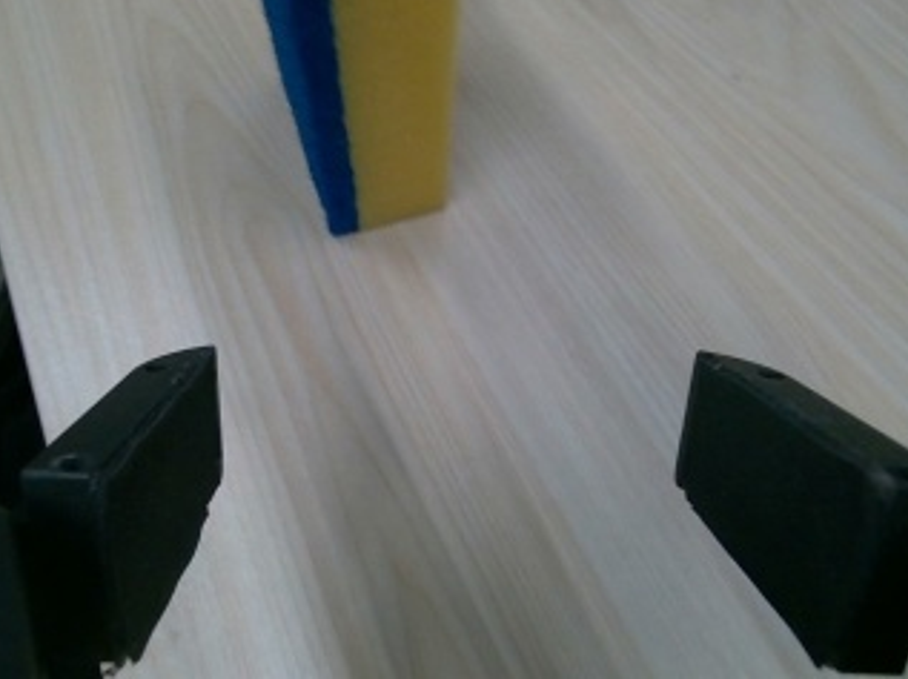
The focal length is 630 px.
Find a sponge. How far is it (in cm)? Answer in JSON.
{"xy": [365, 41], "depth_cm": 12.5}
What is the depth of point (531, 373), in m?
0.158
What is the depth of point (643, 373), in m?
0.156
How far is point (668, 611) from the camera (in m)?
0.135
